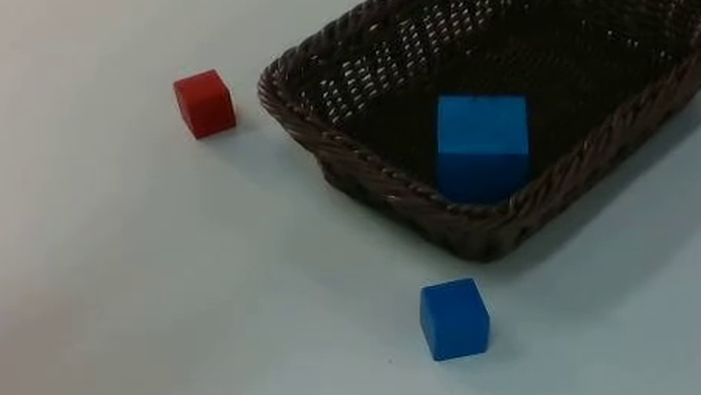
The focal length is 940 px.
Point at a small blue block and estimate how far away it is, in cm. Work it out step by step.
Location: (454, 321)
Opposite edges: (447, 284), (462, 355)
Size in the image = √((462 - 447)² + (355 - 284)²) = 73 px
True size ≈ 3.8 cm
Depth = focal length · true size / size in the image = 940 · 3.8 / 73 = 48.9 cm
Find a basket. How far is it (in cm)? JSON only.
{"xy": [586, 17], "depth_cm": 68.1}
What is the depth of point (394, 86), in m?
0.621
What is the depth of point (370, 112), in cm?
61.2
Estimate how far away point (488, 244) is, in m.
0.505
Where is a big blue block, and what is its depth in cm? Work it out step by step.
Location: (482, 131)
Opposite edges: (439, 149), (529, 149)
Size in the image = 529 - 439 = 90 px
True size ≈ 4.8 cm
Depth = focal length · true size / size in the image = 940 · 4.8 / 90 = 50.1 cm
